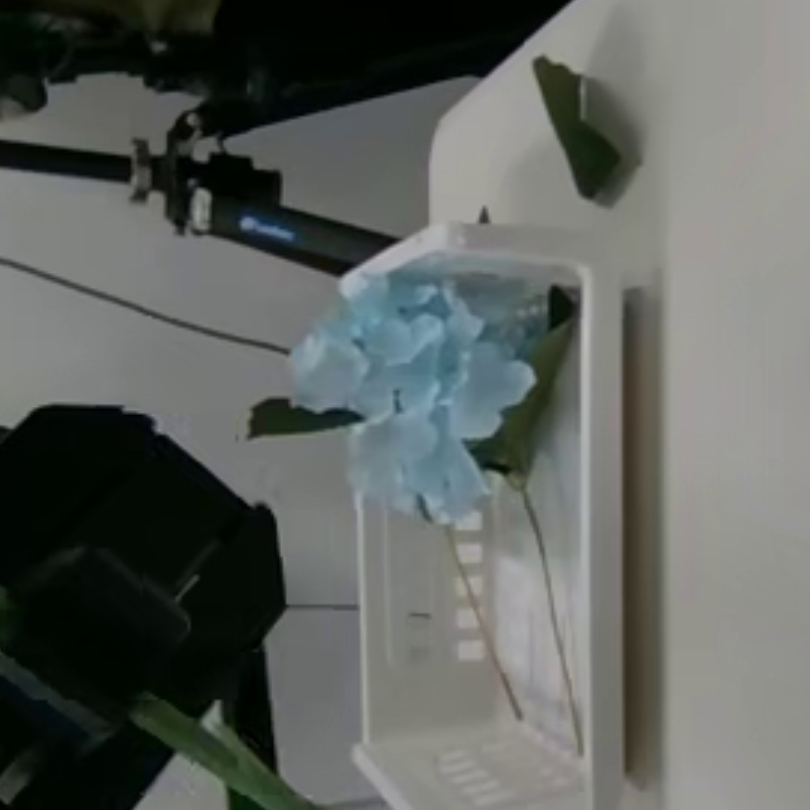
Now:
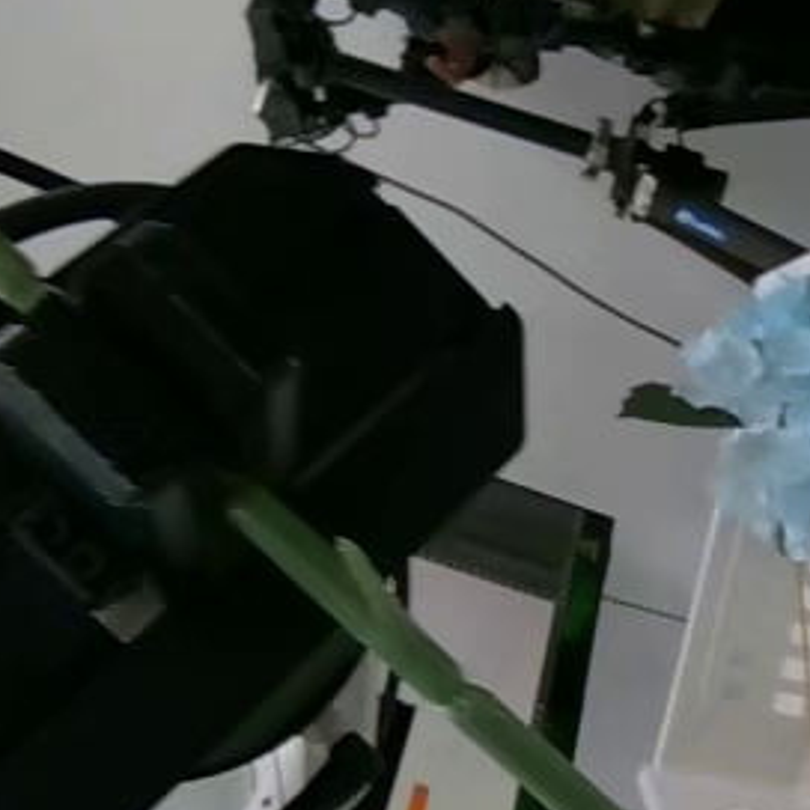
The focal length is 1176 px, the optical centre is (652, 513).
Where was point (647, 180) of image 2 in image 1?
[201, 194]
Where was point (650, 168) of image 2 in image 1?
[201, 182]
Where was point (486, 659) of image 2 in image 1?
hidden
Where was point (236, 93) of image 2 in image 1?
out of view
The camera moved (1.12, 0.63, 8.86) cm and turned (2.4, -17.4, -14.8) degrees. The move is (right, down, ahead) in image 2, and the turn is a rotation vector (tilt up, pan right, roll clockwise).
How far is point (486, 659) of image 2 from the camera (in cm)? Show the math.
Same point in image 1: hidden, so can't triangulate
Depth by eye ≈ 207.6 cm
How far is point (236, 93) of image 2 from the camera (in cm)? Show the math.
Same point in image 1: out of view, so can't triangulate
Depth by eye ≈ 214.8 cm
